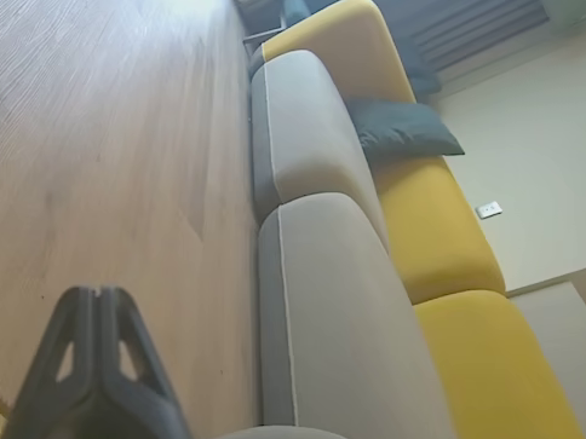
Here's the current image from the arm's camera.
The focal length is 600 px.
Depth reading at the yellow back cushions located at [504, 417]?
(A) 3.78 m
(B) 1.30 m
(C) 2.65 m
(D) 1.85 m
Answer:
D
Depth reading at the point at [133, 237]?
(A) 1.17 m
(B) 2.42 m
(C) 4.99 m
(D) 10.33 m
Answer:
A
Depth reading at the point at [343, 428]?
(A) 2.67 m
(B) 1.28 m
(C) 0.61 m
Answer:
B
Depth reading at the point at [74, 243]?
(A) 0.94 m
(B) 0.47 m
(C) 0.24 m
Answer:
A
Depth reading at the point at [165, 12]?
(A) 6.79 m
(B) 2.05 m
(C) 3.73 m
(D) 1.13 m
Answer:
B
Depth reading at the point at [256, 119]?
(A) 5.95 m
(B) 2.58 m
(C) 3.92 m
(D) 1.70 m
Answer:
B
